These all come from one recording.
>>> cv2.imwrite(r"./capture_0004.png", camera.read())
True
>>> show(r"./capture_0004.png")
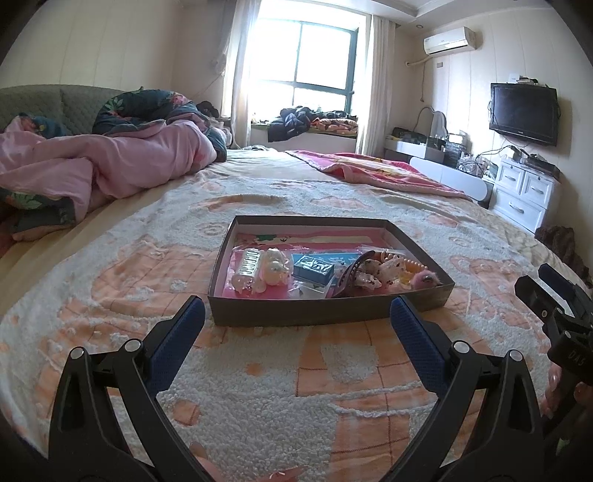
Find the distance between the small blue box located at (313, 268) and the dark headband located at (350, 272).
4.5cm
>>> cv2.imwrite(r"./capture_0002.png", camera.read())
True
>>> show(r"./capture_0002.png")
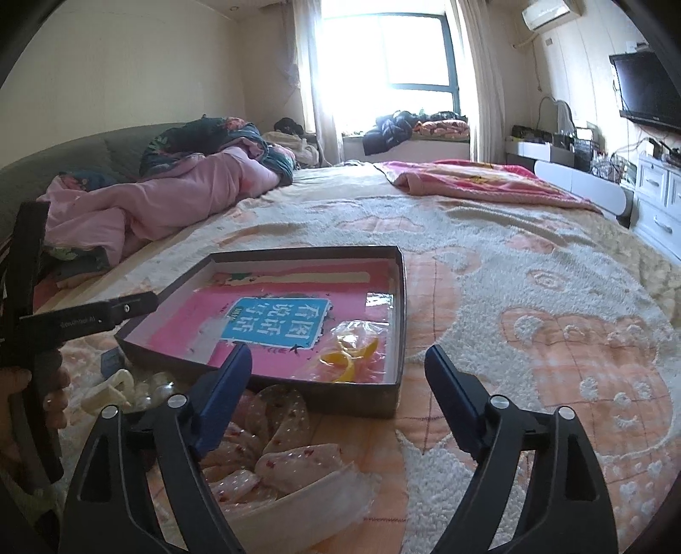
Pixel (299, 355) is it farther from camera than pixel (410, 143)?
No
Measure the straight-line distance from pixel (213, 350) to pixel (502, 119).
311.6cm
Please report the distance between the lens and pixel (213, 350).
22.5cm
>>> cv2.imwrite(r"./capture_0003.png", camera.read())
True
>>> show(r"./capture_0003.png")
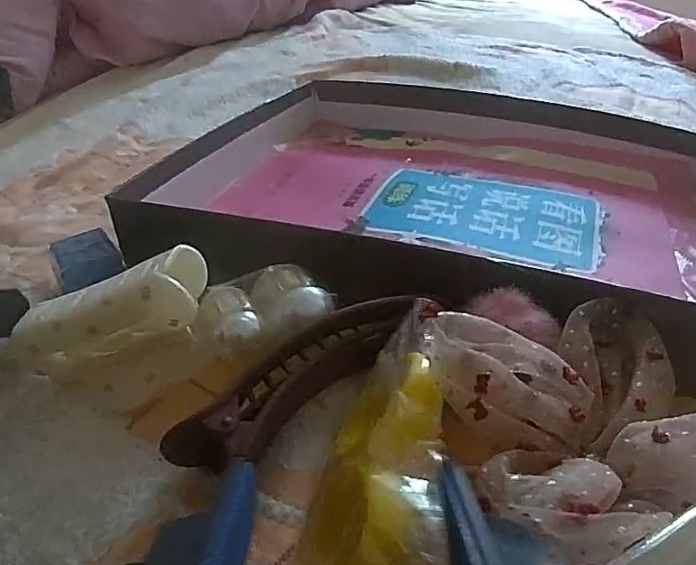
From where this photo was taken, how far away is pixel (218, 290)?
18.9cm
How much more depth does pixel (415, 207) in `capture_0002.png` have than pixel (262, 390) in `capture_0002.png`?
44.2cm
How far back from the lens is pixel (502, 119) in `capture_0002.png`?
196.7cm
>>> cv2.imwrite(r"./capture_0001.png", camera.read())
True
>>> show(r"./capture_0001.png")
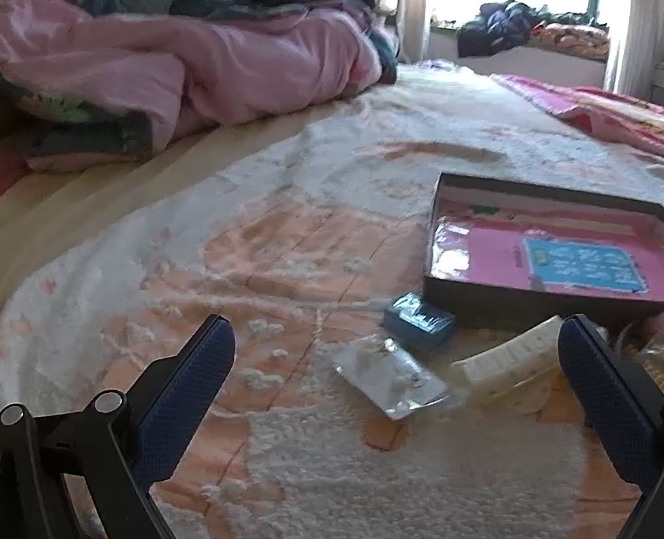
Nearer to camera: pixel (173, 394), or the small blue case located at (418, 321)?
Pixel (173, 394)
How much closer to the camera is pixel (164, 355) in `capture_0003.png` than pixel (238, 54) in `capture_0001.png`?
46.5cm
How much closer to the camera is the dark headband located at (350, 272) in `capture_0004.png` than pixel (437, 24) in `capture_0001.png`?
213.7cm
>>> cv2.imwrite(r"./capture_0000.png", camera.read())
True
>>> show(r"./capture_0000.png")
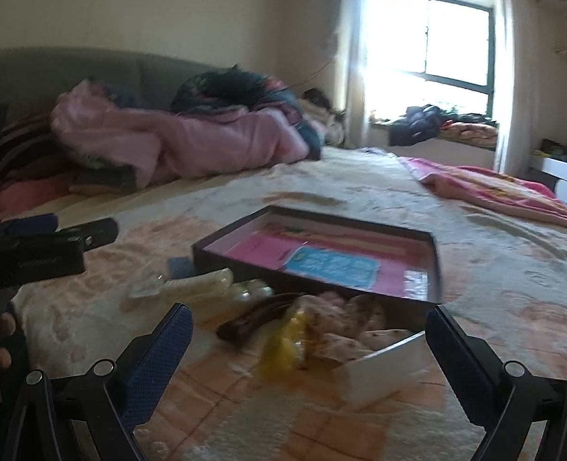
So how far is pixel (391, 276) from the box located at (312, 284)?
14.5cm
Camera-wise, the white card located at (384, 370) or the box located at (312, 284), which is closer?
The white card
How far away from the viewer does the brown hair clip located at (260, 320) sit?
26.2cm
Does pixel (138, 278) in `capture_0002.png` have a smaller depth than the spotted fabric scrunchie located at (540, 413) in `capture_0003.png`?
No
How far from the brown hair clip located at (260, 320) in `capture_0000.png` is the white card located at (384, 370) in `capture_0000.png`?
12.5cm
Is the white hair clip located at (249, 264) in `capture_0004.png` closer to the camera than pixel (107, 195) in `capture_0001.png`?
Yes
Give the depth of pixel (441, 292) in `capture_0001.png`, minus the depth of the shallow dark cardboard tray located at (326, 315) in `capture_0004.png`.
4.3cm
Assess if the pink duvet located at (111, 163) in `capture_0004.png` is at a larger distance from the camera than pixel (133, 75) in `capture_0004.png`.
No
